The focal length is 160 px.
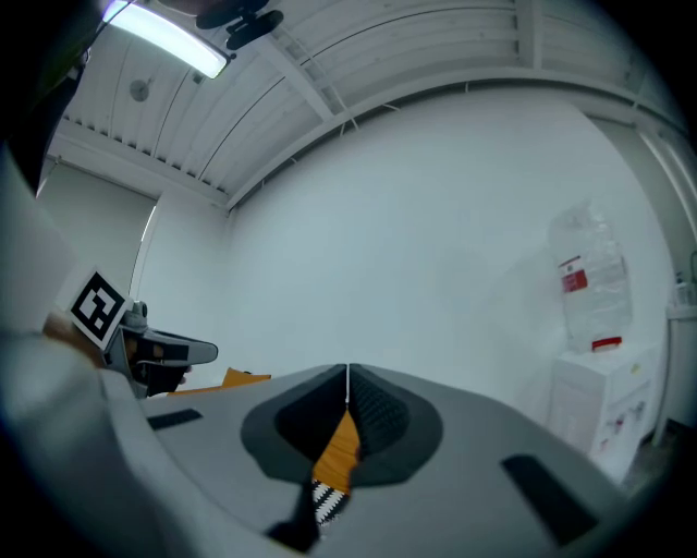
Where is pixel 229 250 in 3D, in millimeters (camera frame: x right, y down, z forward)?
(-1566, -369, 1836)

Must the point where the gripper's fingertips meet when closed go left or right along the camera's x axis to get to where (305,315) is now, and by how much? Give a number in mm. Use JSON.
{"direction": "left", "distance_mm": 258}

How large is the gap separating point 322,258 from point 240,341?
3.696 feet

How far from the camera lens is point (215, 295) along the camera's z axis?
1.55 metres

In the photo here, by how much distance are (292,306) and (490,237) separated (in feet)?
3.66

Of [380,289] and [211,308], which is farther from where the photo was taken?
[211,308]

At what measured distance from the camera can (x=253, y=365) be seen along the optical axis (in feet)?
3.66

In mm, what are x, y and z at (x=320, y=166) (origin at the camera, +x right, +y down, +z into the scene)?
(-246, -943, 1211)

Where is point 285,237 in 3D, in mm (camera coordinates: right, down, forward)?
(-494, -320, 1197)

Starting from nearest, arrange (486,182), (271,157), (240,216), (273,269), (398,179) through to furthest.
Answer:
(486,182), (398,179), (273,269), (271,157), (240,216)

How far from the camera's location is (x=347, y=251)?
2.915 ft

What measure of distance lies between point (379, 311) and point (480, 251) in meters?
0.51

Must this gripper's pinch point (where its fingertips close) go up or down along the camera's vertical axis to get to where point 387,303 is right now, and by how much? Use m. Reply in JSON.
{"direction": "down", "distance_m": 0.059}

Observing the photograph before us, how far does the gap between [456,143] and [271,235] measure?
1484mm

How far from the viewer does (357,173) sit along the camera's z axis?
0.98 metres

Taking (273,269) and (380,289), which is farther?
(273,269)

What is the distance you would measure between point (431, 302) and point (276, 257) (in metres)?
1.11

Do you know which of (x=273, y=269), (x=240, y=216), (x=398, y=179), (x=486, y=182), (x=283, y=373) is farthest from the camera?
(x=240, y=216)

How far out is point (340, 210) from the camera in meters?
0.98

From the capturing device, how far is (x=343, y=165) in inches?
42.25

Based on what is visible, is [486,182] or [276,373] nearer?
[486,182]

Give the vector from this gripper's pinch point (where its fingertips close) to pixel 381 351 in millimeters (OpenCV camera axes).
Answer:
(147, 270, 579)

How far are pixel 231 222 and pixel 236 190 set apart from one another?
441 millimetres

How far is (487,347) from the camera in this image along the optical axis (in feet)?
1.58

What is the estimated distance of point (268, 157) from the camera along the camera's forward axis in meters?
1.38

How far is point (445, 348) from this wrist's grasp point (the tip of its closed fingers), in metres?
0.63

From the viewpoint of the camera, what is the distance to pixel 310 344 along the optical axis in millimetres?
885
